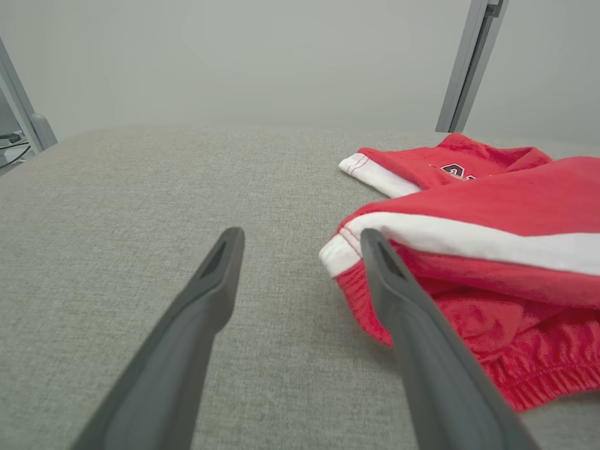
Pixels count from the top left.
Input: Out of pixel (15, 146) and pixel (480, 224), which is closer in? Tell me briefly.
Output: Pixel (480, 224) is nearer.
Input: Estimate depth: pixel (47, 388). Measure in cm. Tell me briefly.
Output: The depth is 15.0 cm.
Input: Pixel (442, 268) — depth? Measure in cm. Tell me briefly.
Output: About 13.0 cm from the camera.
